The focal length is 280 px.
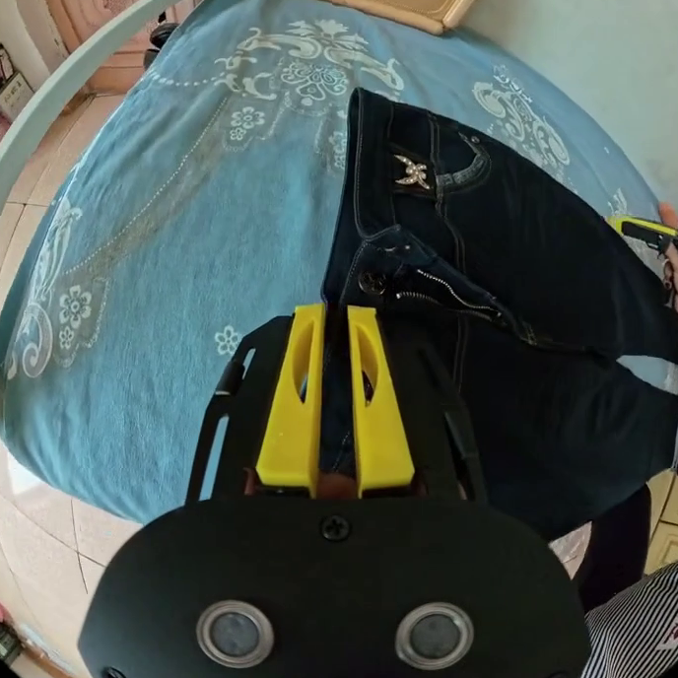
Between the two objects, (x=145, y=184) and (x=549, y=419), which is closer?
(x=145, y=184)

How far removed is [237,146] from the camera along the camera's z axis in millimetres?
243

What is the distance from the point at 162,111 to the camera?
221mm

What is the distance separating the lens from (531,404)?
0.276m

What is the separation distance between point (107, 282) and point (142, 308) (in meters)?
0.050

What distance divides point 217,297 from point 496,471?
33.6 cm

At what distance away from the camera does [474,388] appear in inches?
10.25

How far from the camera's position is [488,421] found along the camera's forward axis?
26.1cm

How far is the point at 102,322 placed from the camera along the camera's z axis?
0.665 ft

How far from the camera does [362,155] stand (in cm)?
24.6

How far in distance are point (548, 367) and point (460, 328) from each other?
149 millimetres

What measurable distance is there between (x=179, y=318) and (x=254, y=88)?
11.90 inches

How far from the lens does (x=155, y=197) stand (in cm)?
22.1

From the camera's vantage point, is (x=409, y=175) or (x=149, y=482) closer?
(x=149, y=482)

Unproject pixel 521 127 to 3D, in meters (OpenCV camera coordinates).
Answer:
(0.349, -0.389, 0.357)

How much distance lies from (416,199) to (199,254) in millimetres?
226

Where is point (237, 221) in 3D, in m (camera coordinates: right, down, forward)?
(-0.097, -0.112, 0.240)

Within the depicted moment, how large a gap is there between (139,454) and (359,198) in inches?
12.51

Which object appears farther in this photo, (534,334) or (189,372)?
(534,334)

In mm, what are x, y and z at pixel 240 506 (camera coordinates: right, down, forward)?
(-21, 37, 53)

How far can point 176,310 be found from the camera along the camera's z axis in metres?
0.222
